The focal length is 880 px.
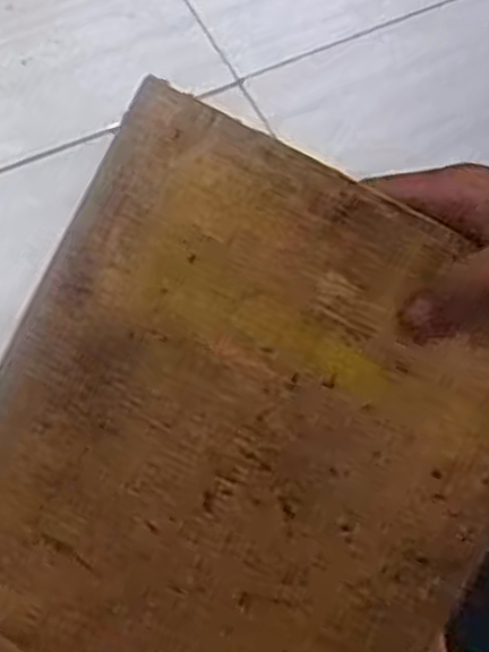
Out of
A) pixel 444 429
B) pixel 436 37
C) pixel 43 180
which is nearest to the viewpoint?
pixel 444 429

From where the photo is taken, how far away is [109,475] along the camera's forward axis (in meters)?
0.426

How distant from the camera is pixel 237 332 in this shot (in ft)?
1.342

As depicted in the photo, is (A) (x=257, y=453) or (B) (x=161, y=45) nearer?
(A) (x=257, y=453)

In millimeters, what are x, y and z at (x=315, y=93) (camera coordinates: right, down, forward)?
(72, -241, 906)

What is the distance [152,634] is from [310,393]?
0.459 ft

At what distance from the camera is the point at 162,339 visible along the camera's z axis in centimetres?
41.2

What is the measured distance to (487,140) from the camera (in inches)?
36.61

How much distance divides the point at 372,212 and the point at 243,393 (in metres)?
0.101

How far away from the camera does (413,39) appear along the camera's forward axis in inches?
36.78

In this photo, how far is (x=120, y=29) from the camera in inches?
35.74

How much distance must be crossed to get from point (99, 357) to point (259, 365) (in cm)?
7.5

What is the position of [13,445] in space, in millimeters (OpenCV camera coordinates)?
(-113, 58, 427)

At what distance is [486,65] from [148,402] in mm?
664

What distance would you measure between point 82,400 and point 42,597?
101 millimetres

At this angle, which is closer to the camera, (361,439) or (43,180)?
(361,439)

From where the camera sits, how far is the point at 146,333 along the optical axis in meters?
0.412

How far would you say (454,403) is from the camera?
406mm

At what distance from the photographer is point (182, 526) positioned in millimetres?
427

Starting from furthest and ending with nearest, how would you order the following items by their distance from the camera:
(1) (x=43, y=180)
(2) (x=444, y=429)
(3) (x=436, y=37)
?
(3) (x=436, y=37), (1) (x=43, y=180), (2) (x=444, y=429)

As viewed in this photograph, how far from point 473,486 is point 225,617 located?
0.129 m

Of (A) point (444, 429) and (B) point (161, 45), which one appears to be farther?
(B) point (161, 45)

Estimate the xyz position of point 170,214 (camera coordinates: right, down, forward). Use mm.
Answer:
(-34, -51, 399)
